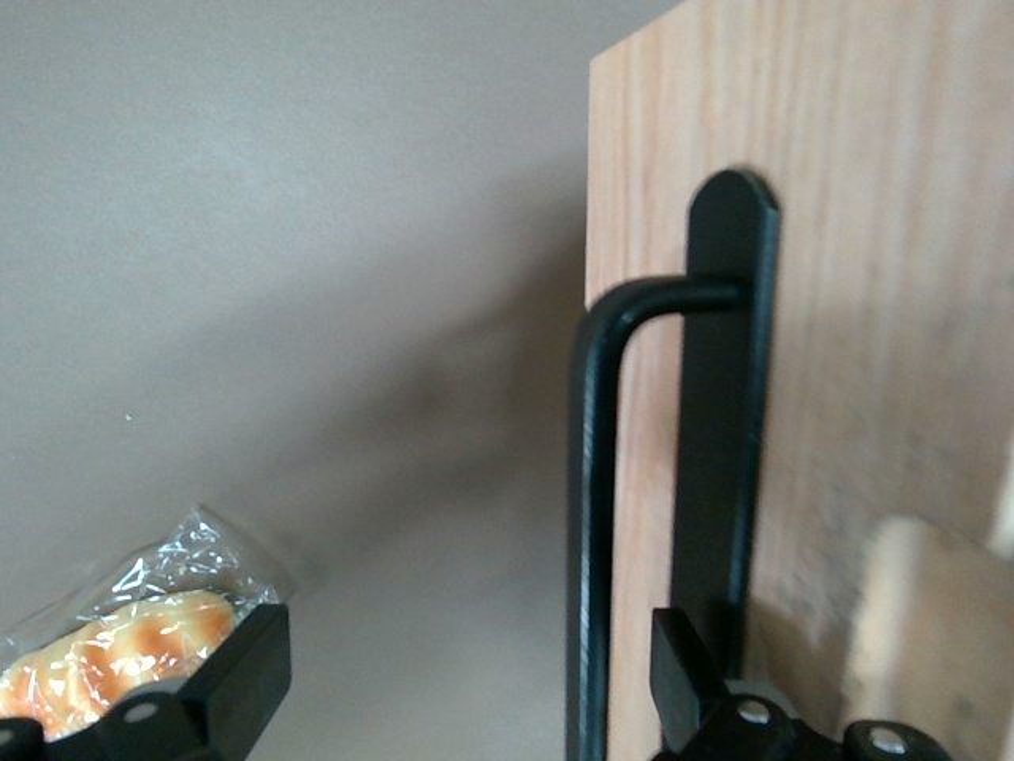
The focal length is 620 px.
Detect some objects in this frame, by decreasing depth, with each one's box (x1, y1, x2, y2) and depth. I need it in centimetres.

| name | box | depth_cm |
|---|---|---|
| plastic-wrapped bread | [0, 591, 236, 740] | 31.6 |
| wooden board with handle | [586, 0, 1014, 761] | 10.4 |

